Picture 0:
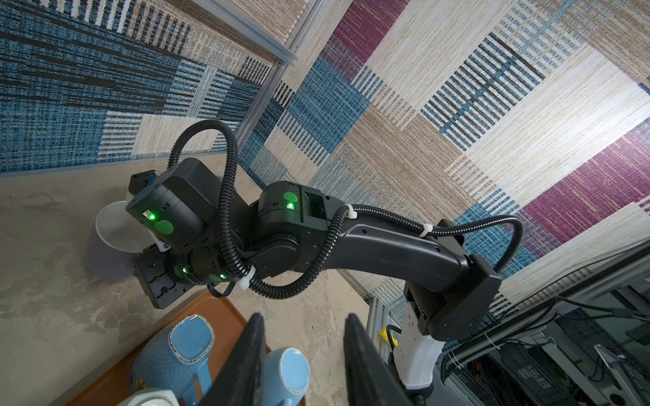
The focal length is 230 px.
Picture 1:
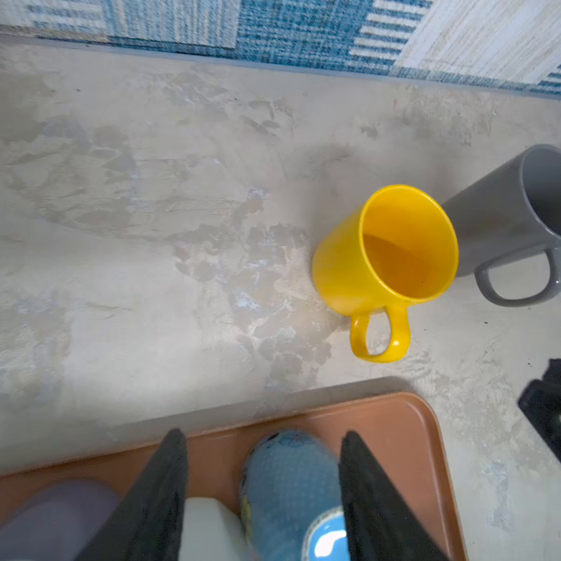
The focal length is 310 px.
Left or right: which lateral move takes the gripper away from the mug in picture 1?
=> left
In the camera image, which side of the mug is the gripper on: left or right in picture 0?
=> right
